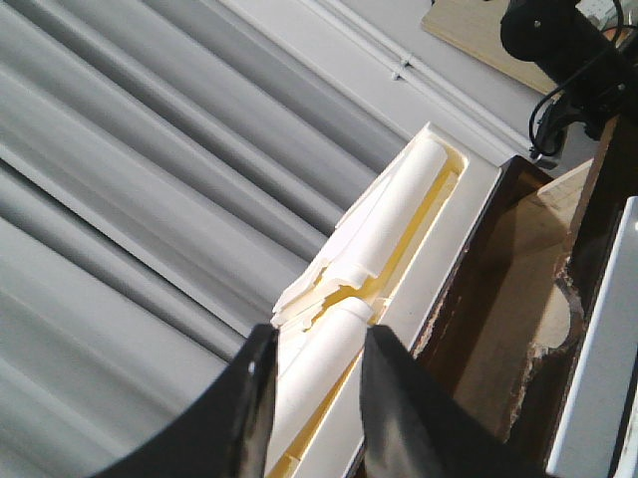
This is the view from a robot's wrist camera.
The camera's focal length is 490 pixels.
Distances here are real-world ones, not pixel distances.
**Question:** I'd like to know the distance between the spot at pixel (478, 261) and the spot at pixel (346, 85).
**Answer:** approximately 785 millimeters

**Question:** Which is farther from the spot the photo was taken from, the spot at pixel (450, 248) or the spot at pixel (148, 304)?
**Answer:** the spot at pixel (148, 304)

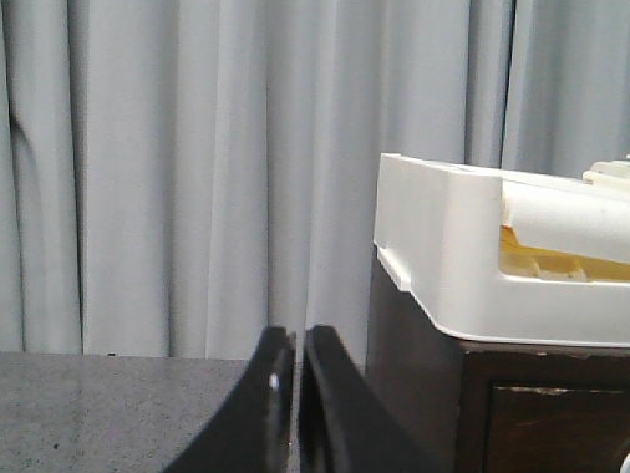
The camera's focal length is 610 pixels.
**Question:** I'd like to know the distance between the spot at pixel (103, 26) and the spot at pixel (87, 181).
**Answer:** approximately 188 millimeters

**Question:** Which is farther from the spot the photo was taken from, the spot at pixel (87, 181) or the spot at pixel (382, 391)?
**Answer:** the spot at pixel (87, 181)

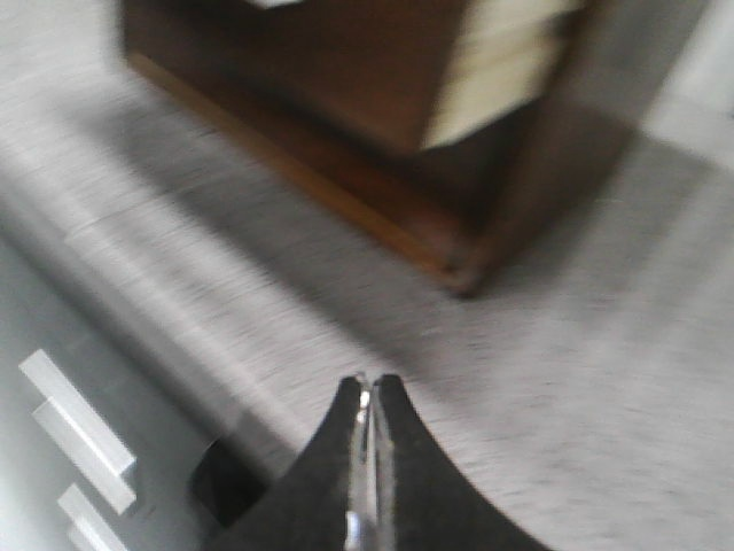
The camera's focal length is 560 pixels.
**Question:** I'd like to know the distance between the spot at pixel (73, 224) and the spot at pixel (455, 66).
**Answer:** approximately 236 millimeters

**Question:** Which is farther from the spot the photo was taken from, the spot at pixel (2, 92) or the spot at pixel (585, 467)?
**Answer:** the spot at pixel (2, 92)

